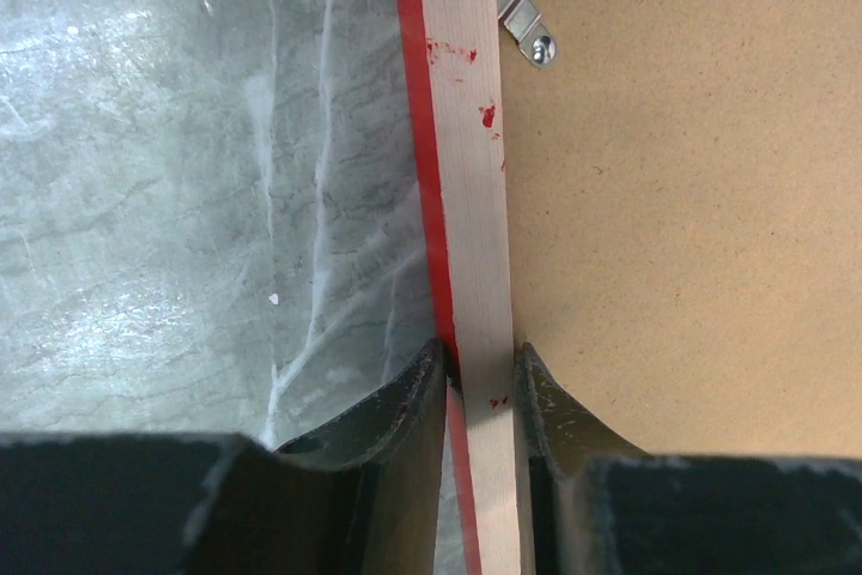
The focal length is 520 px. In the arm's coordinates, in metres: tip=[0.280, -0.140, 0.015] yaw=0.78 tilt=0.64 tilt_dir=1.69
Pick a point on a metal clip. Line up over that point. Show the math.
Metal clip: at (533, 38)
Going straight down, the gripper lands at: (483, 351)
Gap right in the picture ≈ 0.011 m
Gap up in the picture ≈ 0.082 m
Picture right, in the arm's axes = (cos(yaw), sin(yaw)) = (cos(0.78), sin(0.78)) = (0.711, 0.703)
Picture up, in the arm's axes = (-sin(yaw), cos(yaw)) = (-0.703, 0.711)
Move = gap right * picture right + gap up * picture up = 0.011 * (0.711, 0.703) + 0.082 * (-0.703, 0.711) = (-0.050, 0.066) m
New position = tip + move = (0.280, -0.140) + (-0.050, 0.066) = (0.230, -0.074) m
Length of the move = sqrt((-0.050)^2 + 0.066^2) = 0.083 m
Lined up to begin with (within 0.02 m)? 0.083 >= 0.02, so no
